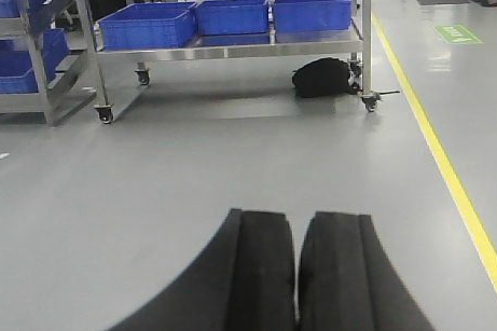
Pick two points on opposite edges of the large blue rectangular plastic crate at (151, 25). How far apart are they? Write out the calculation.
True span ~ 50.8 cm
Edge pixels: (102, 28), (196, 24)
Span in the image = sqrt((196 - 102)**2 + (28 - 24)**2) = 94 px
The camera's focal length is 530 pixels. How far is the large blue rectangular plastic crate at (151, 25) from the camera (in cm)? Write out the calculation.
Distance = focal length * true span / span in the image = 530 * 50.8 / 94 = 286.4 cm
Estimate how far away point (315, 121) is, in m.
2.68
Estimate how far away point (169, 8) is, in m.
3.13
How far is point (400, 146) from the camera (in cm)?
236.5
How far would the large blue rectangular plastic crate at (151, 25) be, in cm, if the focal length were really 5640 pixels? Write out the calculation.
Distance = focal length * true span / span in the image = 5640 * 50.8 / 94 = 3048.0 cm
